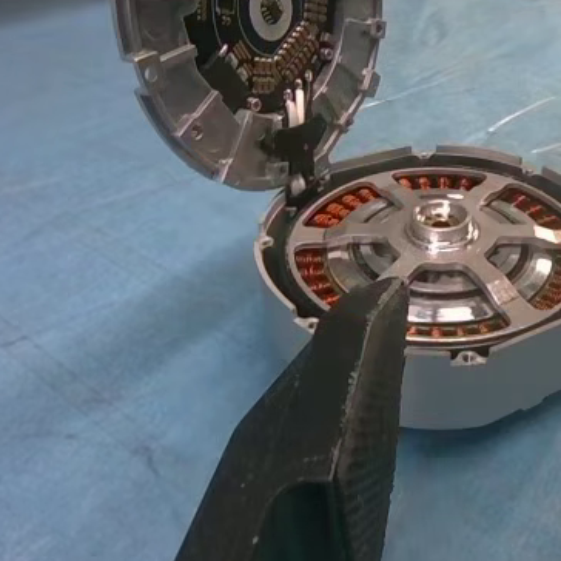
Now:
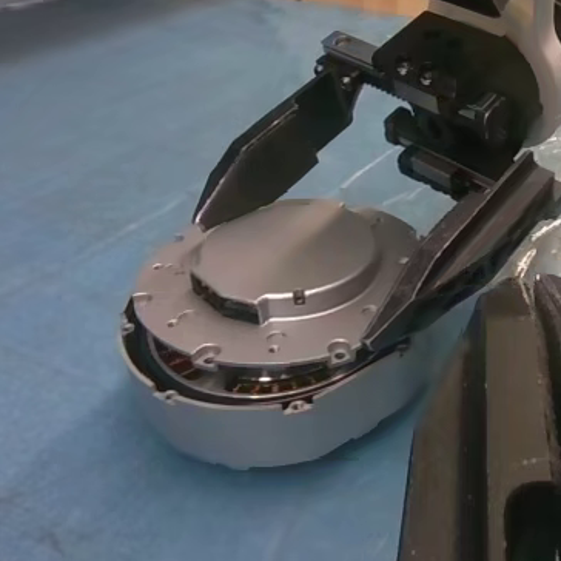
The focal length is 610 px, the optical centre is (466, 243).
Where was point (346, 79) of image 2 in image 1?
moved
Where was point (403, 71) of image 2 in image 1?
moved
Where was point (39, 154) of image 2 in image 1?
hidden
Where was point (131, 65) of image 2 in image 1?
hidden
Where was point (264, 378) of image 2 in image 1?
moved
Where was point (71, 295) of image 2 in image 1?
[198, 203]
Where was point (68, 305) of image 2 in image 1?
[194, 213]
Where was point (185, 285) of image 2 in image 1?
moved
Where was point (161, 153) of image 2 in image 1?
hidden
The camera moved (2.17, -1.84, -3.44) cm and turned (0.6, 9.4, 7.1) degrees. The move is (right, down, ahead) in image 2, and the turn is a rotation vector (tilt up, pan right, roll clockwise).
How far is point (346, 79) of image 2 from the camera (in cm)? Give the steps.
Same point in image 1: it moved, so can't triangulate
Depth ≈ 21.2 cm
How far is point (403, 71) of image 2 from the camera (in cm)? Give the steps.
Same point in image 1: it moved, so can't triangulate
Depth ≈ 19.2 cm
